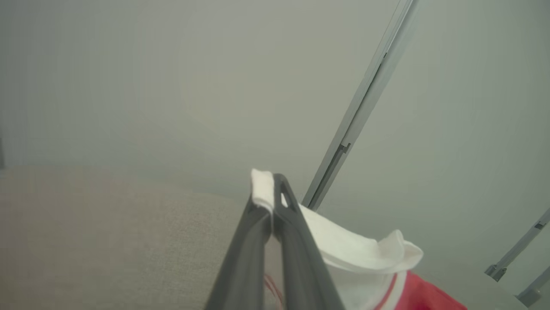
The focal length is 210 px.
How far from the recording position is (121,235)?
234mm

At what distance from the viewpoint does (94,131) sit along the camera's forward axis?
572 mm

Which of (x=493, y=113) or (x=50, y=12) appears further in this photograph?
(x=493, y=113)

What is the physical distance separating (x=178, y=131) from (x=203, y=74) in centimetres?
17.5

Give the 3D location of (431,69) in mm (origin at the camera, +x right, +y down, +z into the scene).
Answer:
(442, -273, 579)

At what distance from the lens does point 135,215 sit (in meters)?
0.269

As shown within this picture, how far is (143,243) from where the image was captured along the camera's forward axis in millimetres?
235

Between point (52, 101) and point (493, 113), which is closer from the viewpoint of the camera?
point (52, 101)

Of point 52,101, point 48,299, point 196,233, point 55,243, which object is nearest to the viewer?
point 48,299

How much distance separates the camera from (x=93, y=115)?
0.556m

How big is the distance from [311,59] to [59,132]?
729 mm

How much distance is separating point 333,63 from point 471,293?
59.3 centimetres

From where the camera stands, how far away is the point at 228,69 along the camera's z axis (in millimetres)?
541

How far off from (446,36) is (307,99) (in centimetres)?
41.2

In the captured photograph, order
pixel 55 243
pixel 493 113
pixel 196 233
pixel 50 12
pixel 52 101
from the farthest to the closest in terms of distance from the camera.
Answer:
1. pixel 493 113
2. pixel 52 101
3. pixel 50 12
4. pixel 196 233
5. pixel 55 243

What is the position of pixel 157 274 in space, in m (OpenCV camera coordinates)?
(-0.118, 0.110, 0.207)

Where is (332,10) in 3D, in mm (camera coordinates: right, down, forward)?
(141, -381, 508)

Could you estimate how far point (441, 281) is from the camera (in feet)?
1.279

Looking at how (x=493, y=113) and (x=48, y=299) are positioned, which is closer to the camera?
(x=48, y=299)

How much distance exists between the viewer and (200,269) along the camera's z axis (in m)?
0.231

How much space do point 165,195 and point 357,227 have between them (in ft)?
2.246

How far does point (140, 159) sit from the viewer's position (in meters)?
0.616

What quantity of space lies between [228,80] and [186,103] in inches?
5.08
